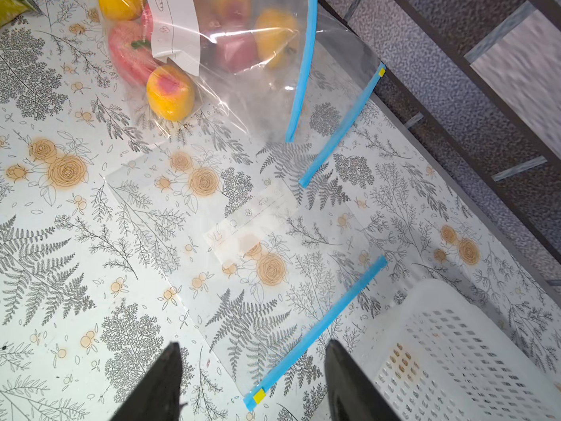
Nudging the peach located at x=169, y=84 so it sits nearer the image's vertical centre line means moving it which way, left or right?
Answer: right
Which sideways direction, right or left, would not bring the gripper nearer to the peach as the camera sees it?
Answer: right
